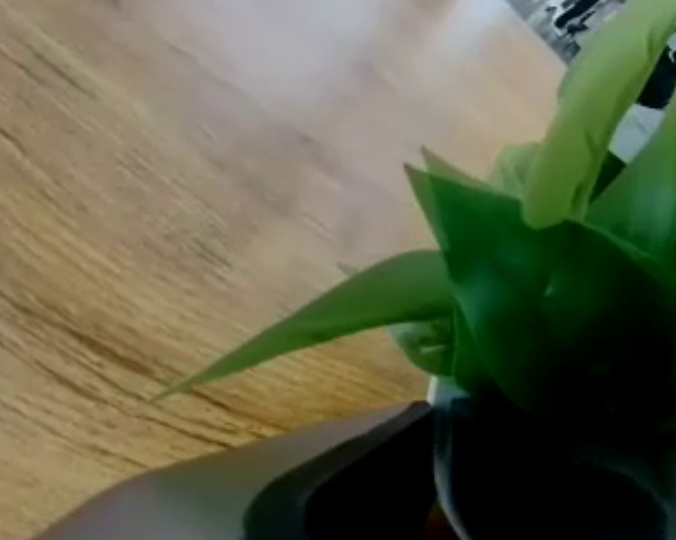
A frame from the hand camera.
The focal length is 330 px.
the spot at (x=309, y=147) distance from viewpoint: 168 mm
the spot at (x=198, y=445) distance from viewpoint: 116 mm
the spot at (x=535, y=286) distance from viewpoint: 82 mm
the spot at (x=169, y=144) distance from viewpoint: 137 mm
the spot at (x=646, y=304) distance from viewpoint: 68 mm
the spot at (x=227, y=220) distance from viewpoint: 137 mm
